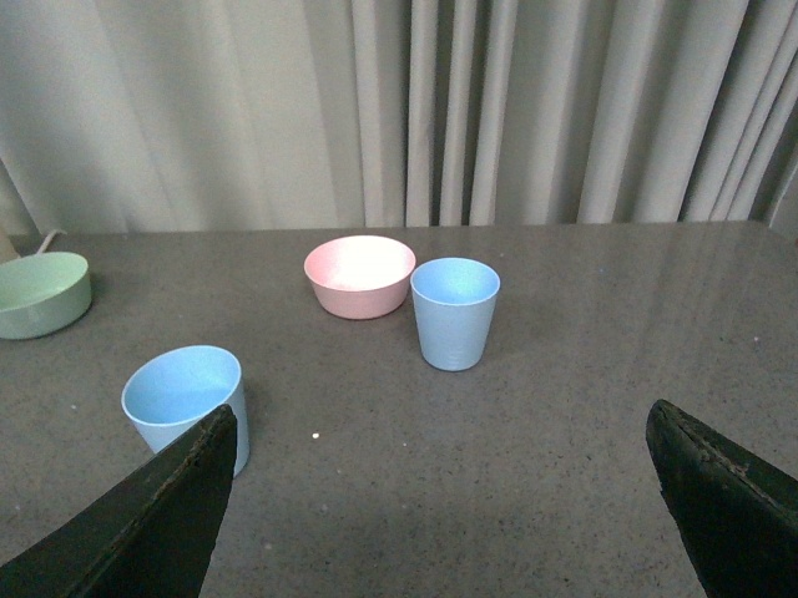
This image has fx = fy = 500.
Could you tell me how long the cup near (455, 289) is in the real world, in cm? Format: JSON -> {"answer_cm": 10.3}
